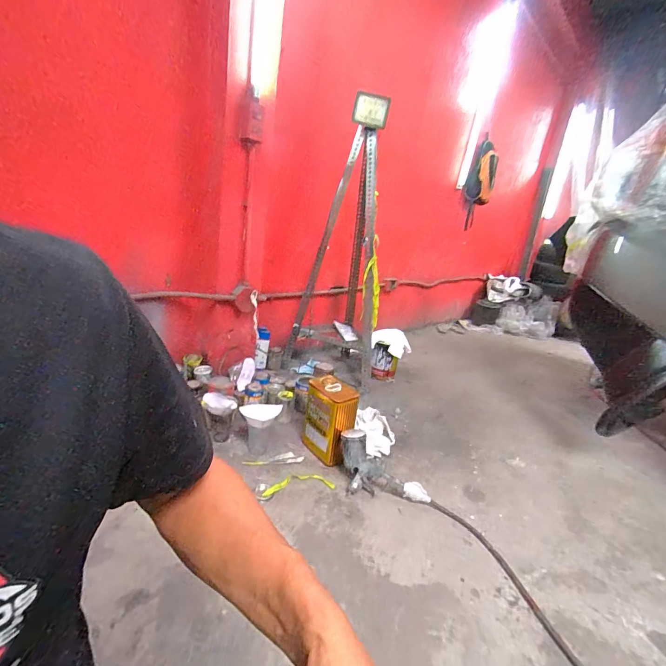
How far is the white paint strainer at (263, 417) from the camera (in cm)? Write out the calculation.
Edge pixels: (238, 409), (282, 409)
Actual size ≈ 14.7 cm
Size in pixels = 282 - 238 = 44 px
Focal length ≈ 360 px
Distance from the camera = focal length · actual size / size in pixels = 360 · 14.7 / 44 = 120.3 cm
